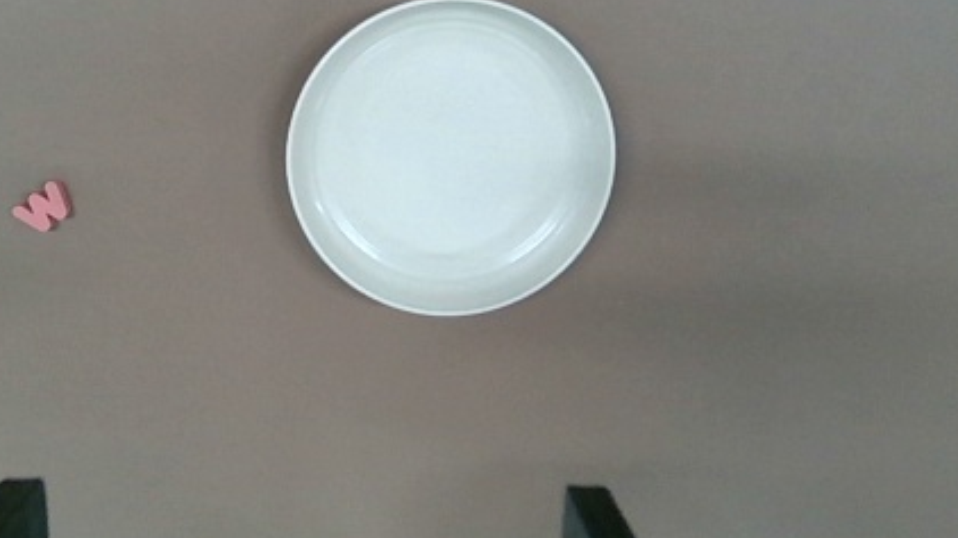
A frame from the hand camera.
Operator: From the end effector's own viewpoint, up or down to point at the beige plate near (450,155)?
Robot: Up
Operator: Which direction, left or right, aligns the end effector with the beige plate?
Robot: Right
Operator: Would a 200 mm advance of the TCP along its approach vector fall short of the beige plate?
Robot: Yes
